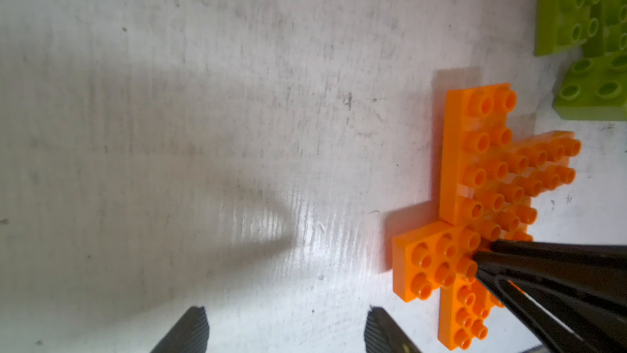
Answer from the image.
Input: Suppose the left side of the image were blacked out. Would the orange lego brick at 433,250 be hidden?
Options: no | yes
Output: no
Input: Is it true that the orange lego brick at 433,250 is anywhere but the left half of the image?
Options: yes | no
Output: yes
